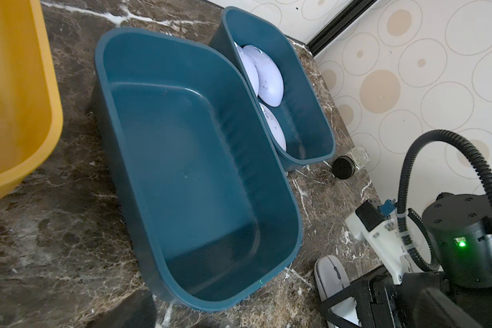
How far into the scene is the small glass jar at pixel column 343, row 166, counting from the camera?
Approx. 51 cm.
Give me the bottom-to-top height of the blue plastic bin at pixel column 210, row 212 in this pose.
Approx. 7 cm.
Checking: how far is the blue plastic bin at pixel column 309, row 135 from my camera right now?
Approx. 47 cm.
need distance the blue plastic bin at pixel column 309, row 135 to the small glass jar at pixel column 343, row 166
Approx. 10 cm.
